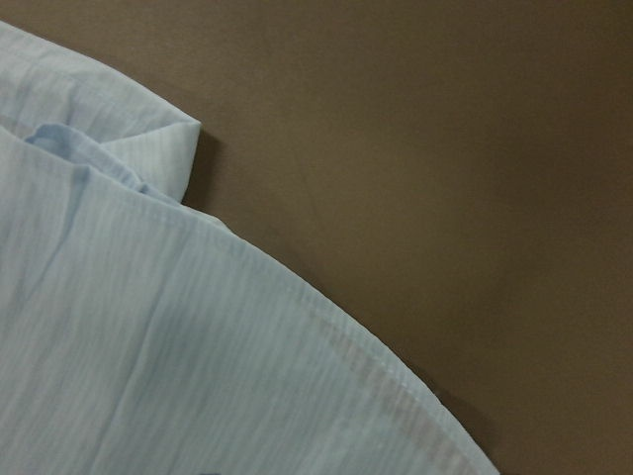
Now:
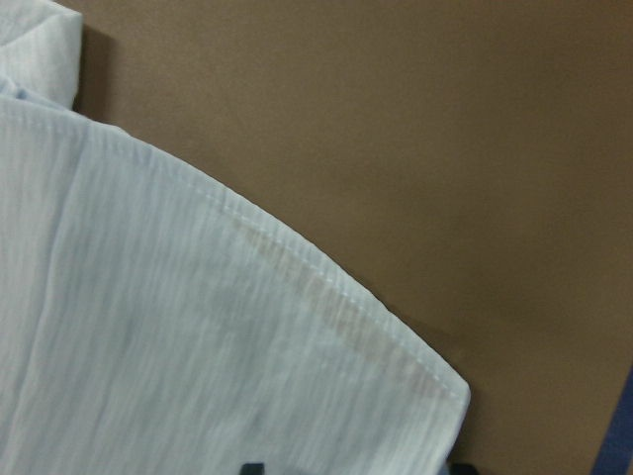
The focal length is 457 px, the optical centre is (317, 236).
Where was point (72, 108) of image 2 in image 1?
[182, 202]
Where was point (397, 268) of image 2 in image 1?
[449, 368]
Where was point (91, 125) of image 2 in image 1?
[198, 220]
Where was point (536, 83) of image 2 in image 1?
[581, 222]
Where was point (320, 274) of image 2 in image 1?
[383, 365]
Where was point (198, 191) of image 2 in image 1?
[280, 283]
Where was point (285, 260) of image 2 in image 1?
[352, 351]
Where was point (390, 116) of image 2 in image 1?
[452, 235]
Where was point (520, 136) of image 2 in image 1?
[565, 265]
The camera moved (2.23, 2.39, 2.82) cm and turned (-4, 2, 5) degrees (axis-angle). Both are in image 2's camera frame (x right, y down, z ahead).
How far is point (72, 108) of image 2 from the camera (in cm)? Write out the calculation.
Same point in image 1: (182, 202)
Lens distortion: small
Corrected for the turn = (182, 202) rotated by (4, -2, -5) degrees = (160, 182)
Shift in x = 160 − 72 = 88 px
Pixels from centre = 160 − 317 = -157 px
Depth = (focal length × move right − pixels from centre × move ahead) ÷ shift = (457 × 2.23 − (-157) × 2.82) ÷ 88 = (1019.11 − (-442.74)) ÷ 88 = 1461.85 ÷ 88 = 16.6 cm
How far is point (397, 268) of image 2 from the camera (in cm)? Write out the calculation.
Same point in image 1: (449, 368)
Lens distortion: small
Corrected for the turn = (449, 368) rotated by (4, -2, -5) degrees = (439, 322)
Shift in y = 322 − 268 = 54 px
Pixels from centre = 322 − 236 = 86 px
Depth = (focal length × move down − pixels from centre × move ahead) ÷ shift = (457 × 2.39 − 86 × 2.82) ÷ 54 = (1092.23 − 242.52) ÷ 54 = 849.71 ÷ 54 = 15.7 cm
